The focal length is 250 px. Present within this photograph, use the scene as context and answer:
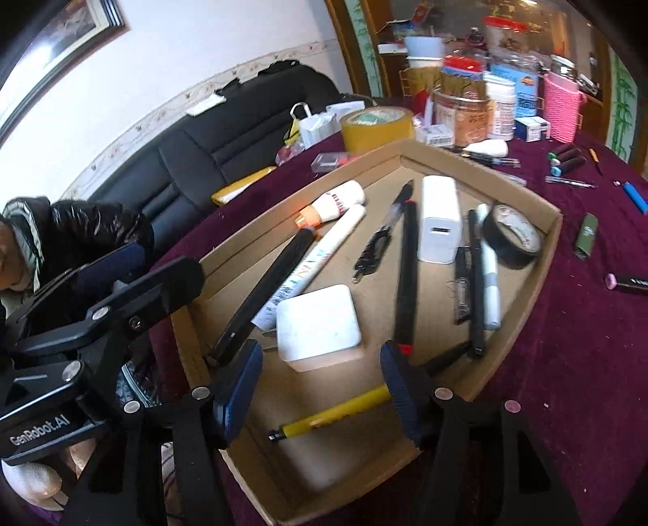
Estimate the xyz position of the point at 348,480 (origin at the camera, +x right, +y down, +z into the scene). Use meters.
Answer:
(0.016, 0.110, 0.103)

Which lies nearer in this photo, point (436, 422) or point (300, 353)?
point (436, 422)

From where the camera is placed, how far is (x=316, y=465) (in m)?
0.116

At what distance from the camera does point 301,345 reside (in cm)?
14.3

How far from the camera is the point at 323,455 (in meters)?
0.120

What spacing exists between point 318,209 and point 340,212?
2.1 cm

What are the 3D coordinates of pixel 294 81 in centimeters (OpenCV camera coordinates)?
(-13.4, -104.3, 100.5)

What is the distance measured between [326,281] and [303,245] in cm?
4.1

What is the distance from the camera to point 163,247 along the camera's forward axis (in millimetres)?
914

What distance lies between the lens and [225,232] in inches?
11.57

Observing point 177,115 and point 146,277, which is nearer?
point 146,277

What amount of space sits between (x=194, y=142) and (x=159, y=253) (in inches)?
20.03

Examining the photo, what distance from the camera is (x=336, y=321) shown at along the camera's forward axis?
0.480 ft

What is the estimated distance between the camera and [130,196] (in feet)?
2.625

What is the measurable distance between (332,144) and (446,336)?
0.348 meters

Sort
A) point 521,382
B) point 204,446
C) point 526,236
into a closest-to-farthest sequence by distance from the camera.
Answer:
1. point 204,446
2. point 521,382
3. point 526,236

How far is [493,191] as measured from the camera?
191 millimetres

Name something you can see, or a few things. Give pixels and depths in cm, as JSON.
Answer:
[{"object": "yellow marker", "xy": [332, 417], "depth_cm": 12.5}, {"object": "shallow cardboard tray", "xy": [523, 312], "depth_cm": 10.8}]
